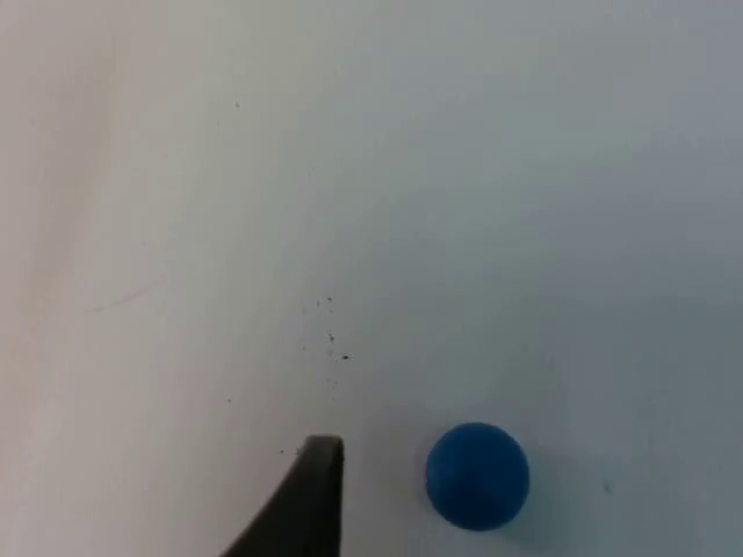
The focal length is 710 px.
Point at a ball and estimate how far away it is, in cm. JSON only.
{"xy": [477, 476], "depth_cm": 28.5}
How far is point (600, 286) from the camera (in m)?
0.35
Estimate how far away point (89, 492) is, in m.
0.32
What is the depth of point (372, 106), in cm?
39.5
